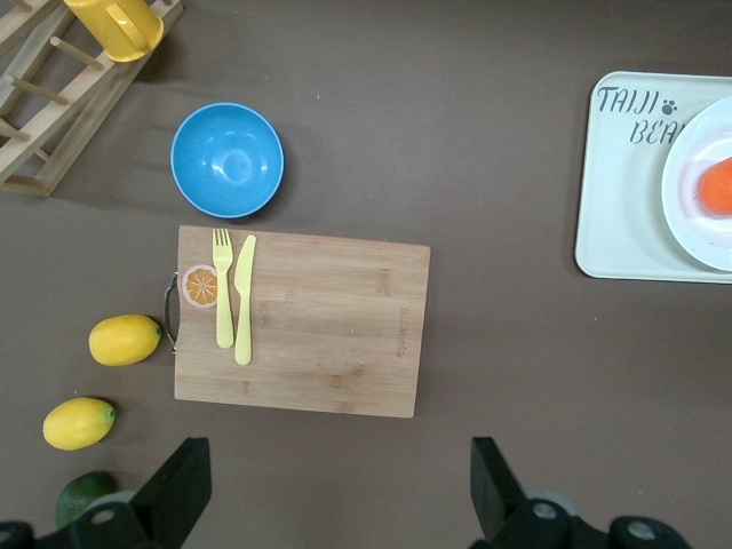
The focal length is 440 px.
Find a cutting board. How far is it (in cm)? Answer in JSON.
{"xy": [336, 302], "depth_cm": 58.9}
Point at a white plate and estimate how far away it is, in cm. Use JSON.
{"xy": [702, 145], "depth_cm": 58.2}
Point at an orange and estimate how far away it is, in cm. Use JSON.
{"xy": [199, 291], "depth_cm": 58.4}
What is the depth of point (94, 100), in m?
0.551
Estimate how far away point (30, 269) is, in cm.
59.4
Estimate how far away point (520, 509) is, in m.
0.107
